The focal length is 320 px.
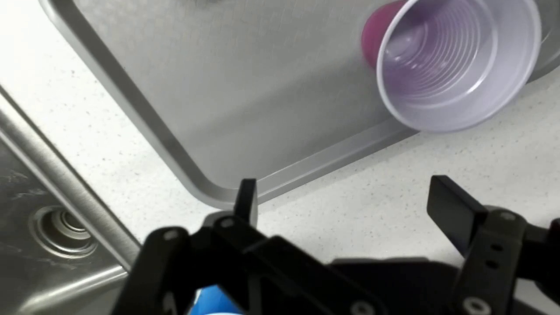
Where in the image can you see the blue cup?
(215, 302)

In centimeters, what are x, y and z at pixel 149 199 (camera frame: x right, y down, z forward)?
(-15.4, 4.8, 37.3)

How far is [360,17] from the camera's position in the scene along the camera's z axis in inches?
11.20

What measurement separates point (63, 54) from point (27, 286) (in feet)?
1.69

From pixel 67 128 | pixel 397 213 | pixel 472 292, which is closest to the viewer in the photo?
pixel 472 292

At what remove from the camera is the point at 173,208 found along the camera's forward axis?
378 millimetres

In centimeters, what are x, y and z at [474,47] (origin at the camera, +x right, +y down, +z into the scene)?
(16.7, -9.6, 27.9)

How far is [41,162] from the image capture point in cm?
35.5

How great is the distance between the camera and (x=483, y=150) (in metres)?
0.34

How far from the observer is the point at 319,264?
89mm

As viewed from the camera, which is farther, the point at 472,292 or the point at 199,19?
the point at 199,19

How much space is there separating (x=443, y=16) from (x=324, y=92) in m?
0.12

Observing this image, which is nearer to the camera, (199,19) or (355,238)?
(199,19)

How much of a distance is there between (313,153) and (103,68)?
22.0cm

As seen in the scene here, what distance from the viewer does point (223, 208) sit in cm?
36.5

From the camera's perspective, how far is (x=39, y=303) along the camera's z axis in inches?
23.46

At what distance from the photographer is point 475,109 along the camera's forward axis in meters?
0.26

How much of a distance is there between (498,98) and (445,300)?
0.23 meters
